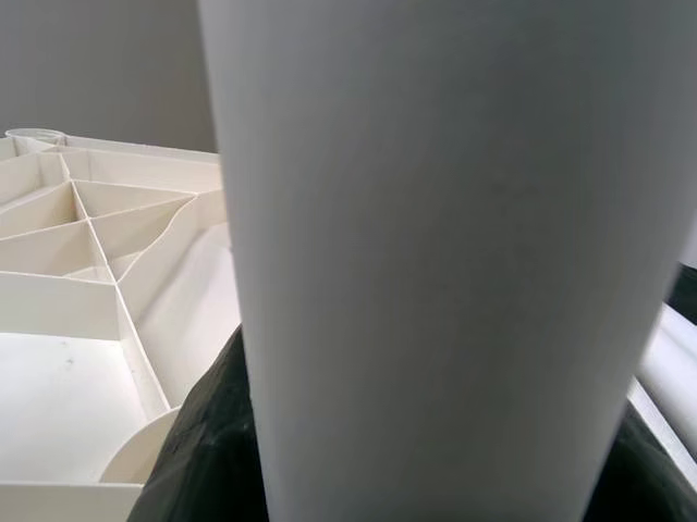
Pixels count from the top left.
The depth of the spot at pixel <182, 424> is 0.062 m.
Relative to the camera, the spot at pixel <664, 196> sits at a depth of 0.048 m.
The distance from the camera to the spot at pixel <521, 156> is 0.041 m.
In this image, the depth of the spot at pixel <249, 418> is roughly 0.062 m.
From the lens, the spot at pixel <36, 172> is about 0.396 m away.
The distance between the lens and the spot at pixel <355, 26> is 0.038 m.
